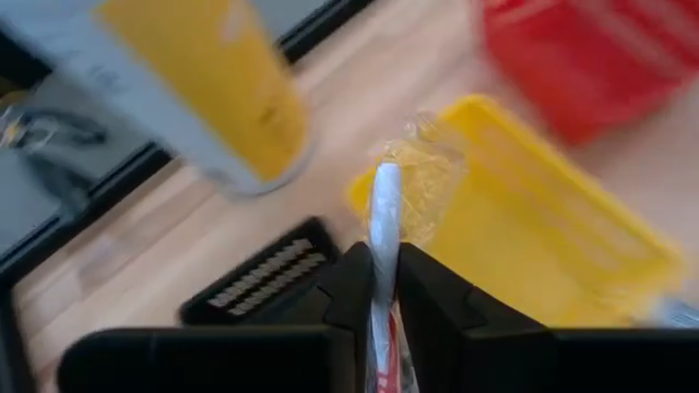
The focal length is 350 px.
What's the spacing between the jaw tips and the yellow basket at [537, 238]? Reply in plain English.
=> The distance from the fingertips to the yellow basket at [537, 238] is 18.2 cm.
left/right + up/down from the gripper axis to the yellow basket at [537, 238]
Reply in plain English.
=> The sideways and vertical offset from the gripper's axis to the yellow basket at [537, 238] is 11.9 cm right and 5.4 cm down.
